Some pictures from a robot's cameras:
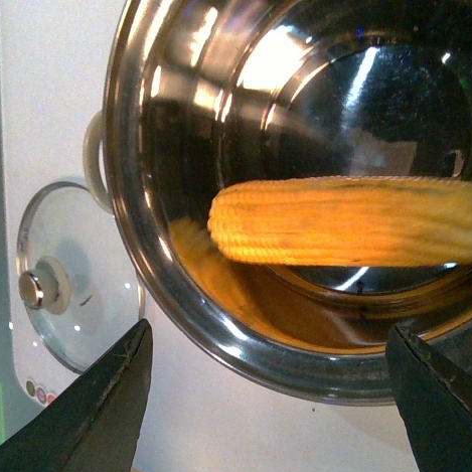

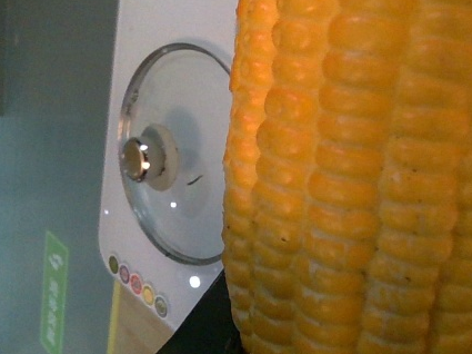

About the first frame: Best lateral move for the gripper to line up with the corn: right.
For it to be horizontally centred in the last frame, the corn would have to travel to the left.
